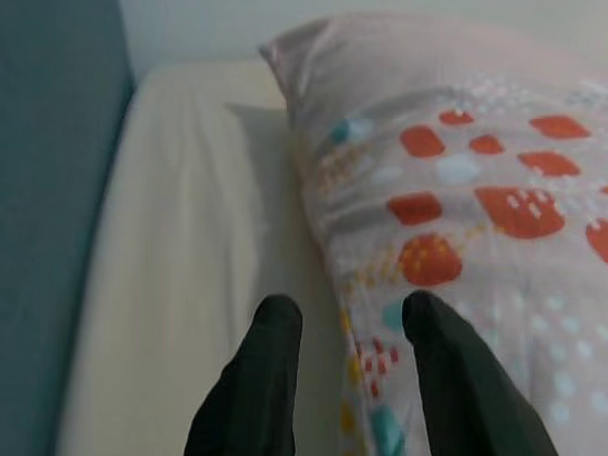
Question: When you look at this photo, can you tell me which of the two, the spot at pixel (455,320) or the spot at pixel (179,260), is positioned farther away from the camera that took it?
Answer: the spot at pixel (179,260)

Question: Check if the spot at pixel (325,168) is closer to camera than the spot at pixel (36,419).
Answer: no

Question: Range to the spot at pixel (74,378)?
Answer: 0.327 meters

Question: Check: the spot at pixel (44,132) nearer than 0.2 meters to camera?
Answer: no

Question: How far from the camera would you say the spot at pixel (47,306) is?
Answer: 0.312 meters

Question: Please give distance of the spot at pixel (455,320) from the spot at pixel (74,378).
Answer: 0.320 meters

